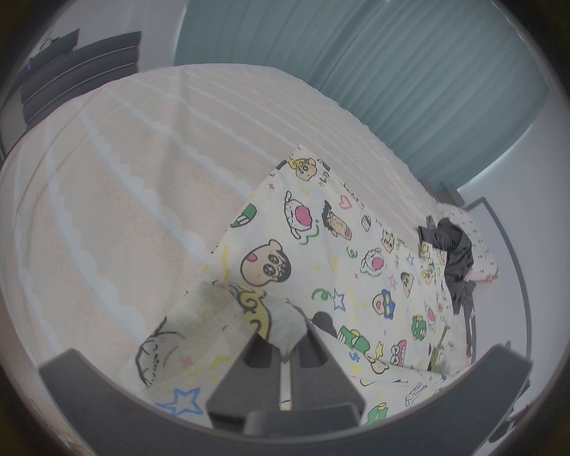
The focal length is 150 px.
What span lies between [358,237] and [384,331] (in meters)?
0.135

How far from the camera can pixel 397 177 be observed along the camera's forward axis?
0.530m

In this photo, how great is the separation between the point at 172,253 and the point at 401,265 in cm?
33.9

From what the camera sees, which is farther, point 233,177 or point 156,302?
point 233,177

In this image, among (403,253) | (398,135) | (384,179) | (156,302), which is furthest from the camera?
(398,135)

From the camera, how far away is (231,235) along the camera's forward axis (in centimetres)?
12.7

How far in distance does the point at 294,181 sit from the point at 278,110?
0.258 m

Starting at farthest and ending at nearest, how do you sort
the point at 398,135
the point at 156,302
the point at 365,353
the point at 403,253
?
the point at 398,135 > the point at 403,253 > the point at 365,353 > the point at 156,302

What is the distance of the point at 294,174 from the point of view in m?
0.205

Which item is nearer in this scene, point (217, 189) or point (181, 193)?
point (181, 193)

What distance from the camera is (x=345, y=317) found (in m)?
0.138

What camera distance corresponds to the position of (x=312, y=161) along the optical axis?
0.235m

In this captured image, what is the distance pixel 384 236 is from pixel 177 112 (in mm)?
407

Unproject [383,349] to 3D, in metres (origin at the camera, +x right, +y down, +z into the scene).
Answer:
(0.121, 0.148, 0.136)

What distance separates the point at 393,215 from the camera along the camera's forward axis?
0.322m

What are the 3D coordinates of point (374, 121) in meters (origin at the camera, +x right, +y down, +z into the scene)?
(0.746, -0.876, 0.999)

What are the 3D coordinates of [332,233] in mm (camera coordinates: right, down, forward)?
(61, 7, 190)

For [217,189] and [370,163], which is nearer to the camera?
[217,189]

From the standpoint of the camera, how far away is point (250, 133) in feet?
0.728

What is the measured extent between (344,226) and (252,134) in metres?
0.203

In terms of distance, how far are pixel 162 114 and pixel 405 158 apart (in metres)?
1.681

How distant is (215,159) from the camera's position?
16.5cm

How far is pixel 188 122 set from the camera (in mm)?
176
